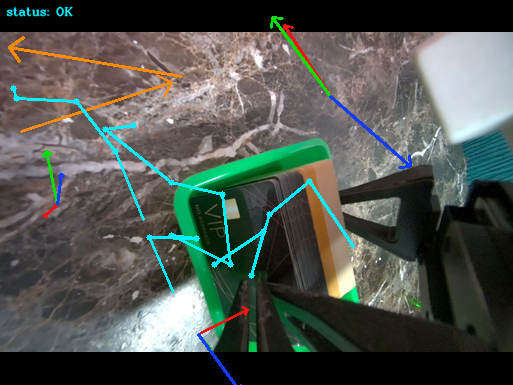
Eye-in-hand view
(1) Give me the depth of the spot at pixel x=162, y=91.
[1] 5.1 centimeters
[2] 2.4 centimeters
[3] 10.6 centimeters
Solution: [3]
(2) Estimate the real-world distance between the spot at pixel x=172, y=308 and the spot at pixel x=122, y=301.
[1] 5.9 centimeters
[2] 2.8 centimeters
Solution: [2]
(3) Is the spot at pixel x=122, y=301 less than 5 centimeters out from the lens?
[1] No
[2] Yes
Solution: [1]
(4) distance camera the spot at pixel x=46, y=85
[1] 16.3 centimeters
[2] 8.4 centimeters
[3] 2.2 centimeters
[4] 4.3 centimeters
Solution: [2]
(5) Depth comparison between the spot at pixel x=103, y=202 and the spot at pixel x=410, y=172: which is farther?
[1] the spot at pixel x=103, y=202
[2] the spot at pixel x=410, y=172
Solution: [2]
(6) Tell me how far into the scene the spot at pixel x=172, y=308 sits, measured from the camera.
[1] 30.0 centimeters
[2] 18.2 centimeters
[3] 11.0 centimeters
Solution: [3]
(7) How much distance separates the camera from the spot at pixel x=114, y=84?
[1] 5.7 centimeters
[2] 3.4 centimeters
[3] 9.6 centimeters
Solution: [3]
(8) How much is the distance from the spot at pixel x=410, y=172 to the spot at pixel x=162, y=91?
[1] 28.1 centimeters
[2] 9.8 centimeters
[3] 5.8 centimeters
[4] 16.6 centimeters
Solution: [4]
